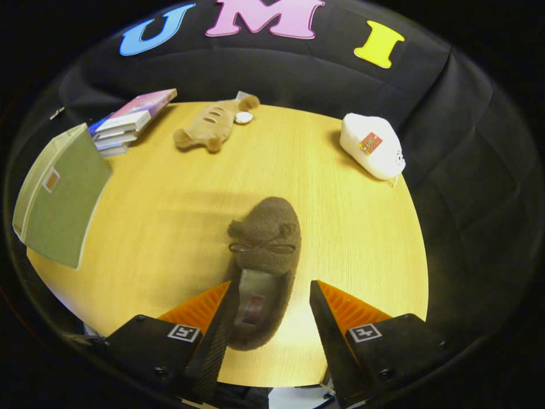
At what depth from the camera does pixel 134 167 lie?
34.2cm

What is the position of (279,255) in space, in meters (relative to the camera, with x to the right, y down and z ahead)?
(0.007, 0.062, 0.193)

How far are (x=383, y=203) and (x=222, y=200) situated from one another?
0.333m

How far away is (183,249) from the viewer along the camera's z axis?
26.2 centimetres

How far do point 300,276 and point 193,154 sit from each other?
355 mm

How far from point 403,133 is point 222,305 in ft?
3.292

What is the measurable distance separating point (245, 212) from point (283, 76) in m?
0.562

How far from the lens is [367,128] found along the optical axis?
0.332 m

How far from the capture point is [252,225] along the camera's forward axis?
225mm

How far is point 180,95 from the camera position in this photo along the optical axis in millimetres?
535

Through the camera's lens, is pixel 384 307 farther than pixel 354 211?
No

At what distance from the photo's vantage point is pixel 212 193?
32.4cm

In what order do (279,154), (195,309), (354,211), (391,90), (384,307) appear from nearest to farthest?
1. (195,309)
2. (384,307)
3. (354,211)
4. (279,154)
5. (391,90)

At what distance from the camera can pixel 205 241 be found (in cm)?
27.3

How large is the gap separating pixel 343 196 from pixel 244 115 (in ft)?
1.108

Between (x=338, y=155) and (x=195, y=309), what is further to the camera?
(x=338, y=155)

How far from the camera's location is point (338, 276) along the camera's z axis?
26.2 cm

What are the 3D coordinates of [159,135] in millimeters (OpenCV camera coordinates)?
(-309, -218, 407)

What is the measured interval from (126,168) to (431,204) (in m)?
1.089

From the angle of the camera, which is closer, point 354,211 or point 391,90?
point 354,211

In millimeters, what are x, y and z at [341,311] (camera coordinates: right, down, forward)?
(41, 73, 88)

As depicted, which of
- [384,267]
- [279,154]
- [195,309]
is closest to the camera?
[195,309]

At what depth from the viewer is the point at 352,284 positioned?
256 mm
